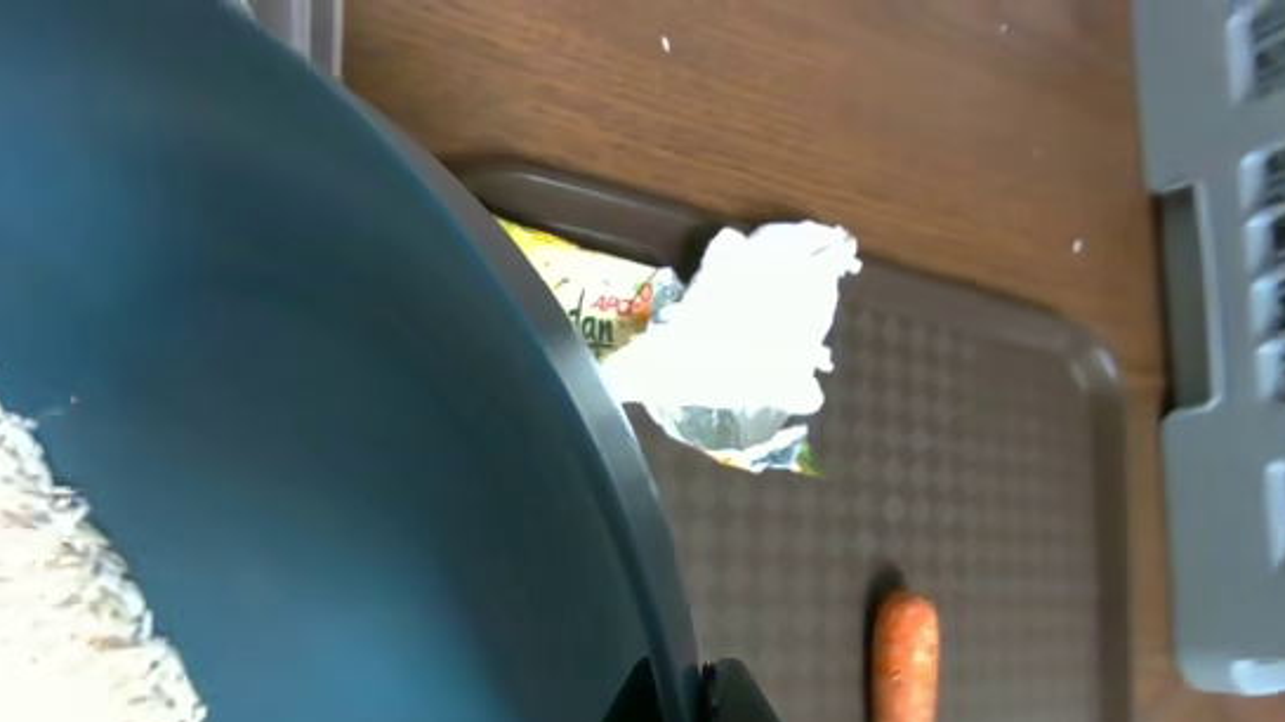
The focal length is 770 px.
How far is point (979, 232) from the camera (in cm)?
43.2
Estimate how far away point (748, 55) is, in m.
0.37
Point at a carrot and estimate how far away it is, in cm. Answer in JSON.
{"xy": [906, 633], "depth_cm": 33.7}
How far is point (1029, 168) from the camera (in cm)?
46.2
